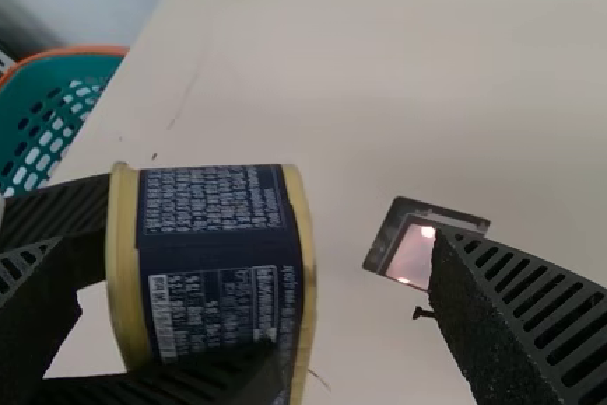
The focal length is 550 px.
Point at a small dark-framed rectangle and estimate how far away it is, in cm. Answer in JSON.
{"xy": [400, 252], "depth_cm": 33.0}
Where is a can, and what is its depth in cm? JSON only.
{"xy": [210, 247], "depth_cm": 12.7}
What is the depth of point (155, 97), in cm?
51.4
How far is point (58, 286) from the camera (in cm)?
11.7
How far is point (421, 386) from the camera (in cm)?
29.1
